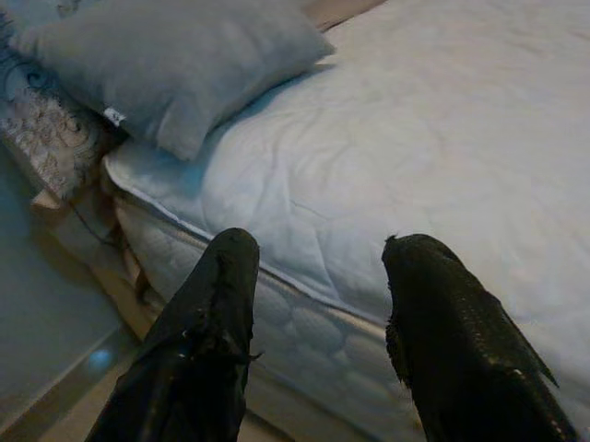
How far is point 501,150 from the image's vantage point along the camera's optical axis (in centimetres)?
46.4

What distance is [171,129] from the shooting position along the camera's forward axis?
17.41 inches

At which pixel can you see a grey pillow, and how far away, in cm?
(175, 65), 43.4 cm

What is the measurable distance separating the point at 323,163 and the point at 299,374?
1.050 ft

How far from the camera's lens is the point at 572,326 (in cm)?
31.9

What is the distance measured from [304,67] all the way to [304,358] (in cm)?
44.5

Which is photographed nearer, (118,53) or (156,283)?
(118,53)

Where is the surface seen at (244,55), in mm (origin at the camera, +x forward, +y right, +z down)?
(490, -69, -215)

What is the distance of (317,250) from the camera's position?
1.385ft

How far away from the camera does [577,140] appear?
47.2 cm

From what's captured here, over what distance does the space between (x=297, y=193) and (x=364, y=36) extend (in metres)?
0.587

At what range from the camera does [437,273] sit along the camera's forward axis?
77 millimetres

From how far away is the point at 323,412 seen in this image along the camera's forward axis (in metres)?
0.601

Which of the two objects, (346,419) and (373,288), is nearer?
(373,288)

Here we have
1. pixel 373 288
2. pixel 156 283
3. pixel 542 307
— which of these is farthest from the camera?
pixel 156 283

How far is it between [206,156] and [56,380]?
0.699 meters

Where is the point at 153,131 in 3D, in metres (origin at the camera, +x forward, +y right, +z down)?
(0.454, -0.176, -0.106)

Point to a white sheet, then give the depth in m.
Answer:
(442, 137), 0.492 m

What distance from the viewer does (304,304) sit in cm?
45.2
